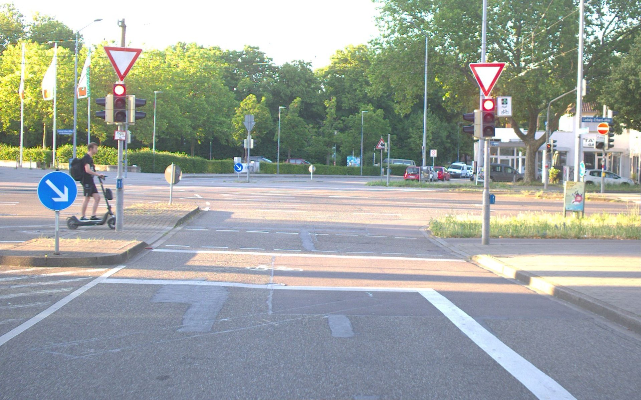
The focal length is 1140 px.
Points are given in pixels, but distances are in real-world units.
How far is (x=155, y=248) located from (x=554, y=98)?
2194 inches

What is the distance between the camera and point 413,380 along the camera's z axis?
28.2 feet

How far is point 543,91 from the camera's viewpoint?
240 ft

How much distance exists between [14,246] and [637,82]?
54.8 metres

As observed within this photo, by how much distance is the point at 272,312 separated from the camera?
1237 centimetres

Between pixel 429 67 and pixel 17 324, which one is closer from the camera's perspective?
pixel 17 324

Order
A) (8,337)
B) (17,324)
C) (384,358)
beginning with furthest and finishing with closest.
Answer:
(17,324) > (8,337) > (384,358)

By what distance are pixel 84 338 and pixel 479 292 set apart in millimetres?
6483

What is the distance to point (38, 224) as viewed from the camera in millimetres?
26966

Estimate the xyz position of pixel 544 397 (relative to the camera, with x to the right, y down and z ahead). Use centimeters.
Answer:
(157, 140, 798)

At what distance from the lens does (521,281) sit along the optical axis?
17.0 metres

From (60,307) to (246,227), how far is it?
594 inches

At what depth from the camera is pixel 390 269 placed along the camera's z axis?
18.4 m

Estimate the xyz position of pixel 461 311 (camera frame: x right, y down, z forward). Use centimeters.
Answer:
(161, 130, 1292)

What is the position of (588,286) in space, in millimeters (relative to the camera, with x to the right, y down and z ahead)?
(3560, 1186, 15057)

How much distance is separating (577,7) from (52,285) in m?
67.2

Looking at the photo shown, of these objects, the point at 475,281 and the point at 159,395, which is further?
the point at 475,281

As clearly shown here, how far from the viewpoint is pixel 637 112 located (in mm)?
69245

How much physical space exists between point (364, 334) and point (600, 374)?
9.17ft

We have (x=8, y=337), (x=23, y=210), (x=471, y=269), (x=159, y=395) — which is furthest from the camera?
(x=23, y=210)

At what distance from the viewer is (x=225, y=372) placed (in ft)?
28.8

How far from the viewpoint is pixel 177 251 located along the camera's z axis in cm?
2030

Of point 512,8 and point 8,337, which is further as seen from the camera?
point 512,8
